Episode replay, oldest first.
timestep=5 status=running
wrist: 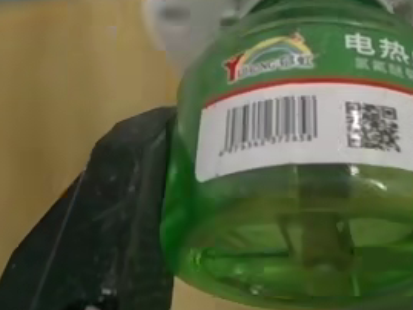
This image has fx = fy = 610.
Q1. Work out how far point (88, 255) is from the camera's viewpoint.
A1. Around 2.5 inches.

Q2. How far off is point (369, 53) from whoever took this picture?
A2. It's roughly 2.7 inches from the lens.

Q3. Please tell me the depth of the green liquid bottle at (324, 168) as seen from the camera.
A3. It's 2.4 inches away.

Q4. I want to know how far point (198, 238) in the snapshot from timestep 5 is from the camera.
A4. It's 2.8 inches away.

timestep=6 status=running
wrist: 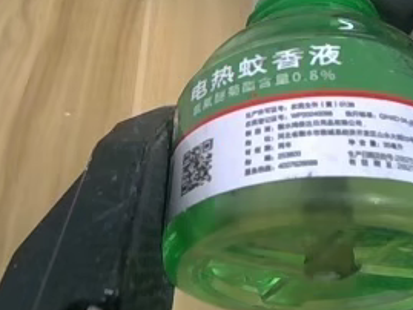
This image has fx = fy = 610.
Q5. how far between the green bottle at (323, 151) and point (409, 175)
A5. Roughly 0.4 inches.

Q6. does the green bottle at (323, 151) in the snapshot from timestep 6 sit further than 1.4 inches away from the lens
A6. Yes.

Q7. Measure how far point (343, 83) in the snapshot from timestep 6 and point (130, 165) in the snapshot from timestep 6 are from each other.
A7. About 1.1 inches apart.

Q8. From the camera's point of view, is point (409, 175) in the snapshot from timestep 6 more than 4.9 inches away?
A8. No.

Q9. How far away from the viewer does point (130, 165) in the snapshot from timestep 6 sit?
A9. Estimated at 3.0 inches.

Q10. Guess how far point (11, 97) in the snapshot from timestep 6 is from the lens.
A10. Point (11, 97) in the snapshot from timestep 6 sits about 12.8 inches away.

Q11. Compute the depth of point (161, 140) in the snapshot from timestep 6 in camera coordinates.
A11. Roughly 3.2 inches.

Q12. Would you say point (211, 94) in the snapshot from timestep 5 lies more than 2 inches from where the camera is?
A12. Yes.

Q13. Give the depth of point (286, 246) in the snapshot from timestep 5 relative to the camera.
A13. It's about 2.8 inches away.

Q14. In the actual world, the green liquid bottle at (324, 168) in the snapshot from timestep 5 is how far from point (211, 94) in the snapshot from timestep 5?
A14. Somewhere around 0.7 inches.

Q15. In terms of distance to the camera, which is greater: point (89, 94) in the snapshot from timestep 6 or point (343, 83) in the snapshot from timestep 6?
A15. Point (89, 94) in the snapshot from timestep 6 is the more distant one.

